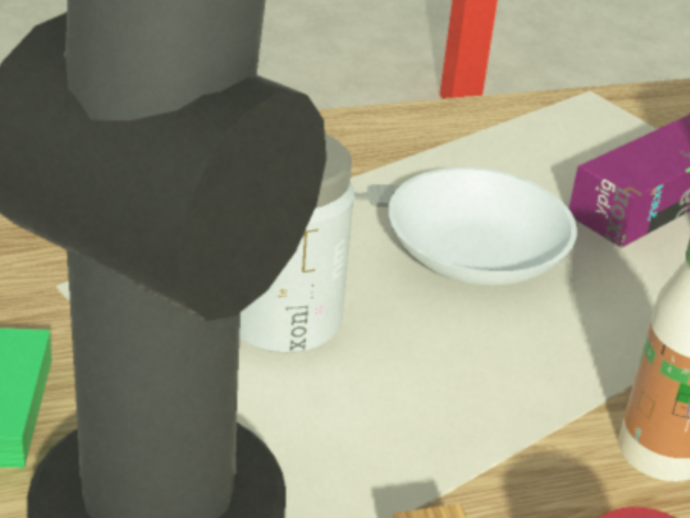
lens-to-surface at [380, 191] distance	78.1 cm
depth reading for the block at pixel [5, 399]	58.7 cm
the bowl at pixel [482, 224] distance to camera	75.8 cm
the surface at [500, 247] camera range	74.0 cm
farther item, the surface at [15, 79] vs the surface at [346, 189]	The surface at [346, 189]
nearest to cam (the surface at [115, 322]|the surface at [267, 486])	The surface at [115, 322]
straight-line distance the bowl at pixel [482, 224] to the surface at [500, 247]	2.4 cm
